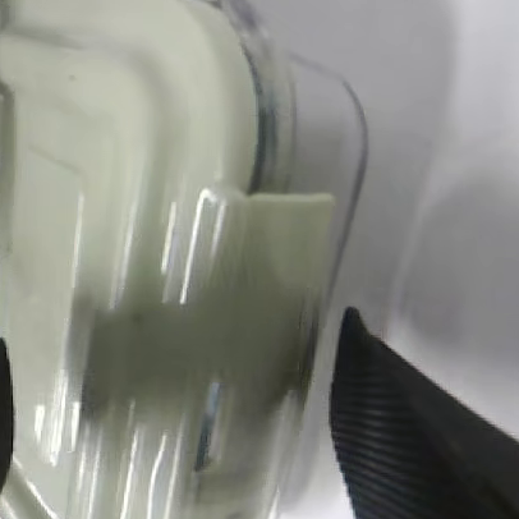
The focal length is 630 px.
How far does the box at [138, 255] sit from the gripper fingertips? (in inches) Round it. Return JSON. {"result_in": 1}
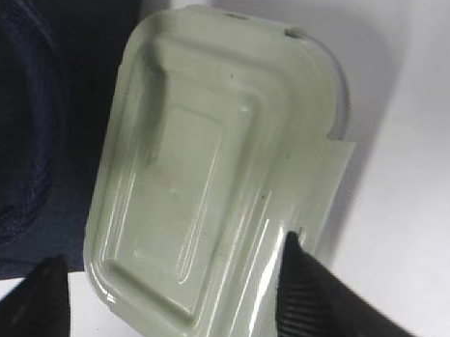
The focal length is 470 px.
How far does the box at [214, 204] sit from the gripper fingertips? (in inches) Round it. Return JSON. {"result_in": 3}
